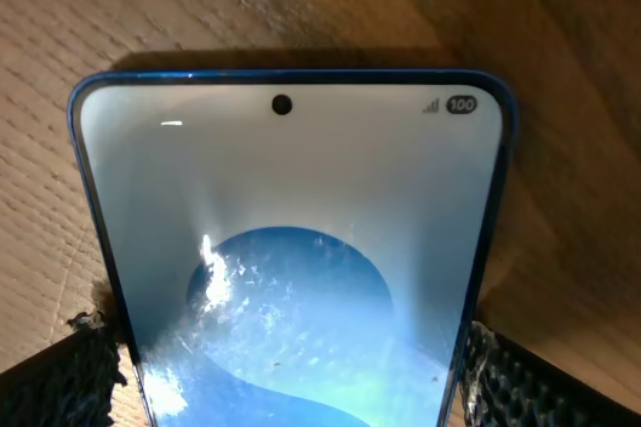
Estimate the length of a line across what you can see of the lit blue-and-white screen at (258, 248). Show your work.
Real size ≈ 7.6 cm
Edges: (101, 248), (487, 248)
Apparent size = 487 − 101 = 386 px
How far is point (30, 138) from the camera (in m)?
0.080
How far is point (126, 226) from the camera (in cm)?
7.6
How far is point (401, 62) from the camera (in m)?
0.069
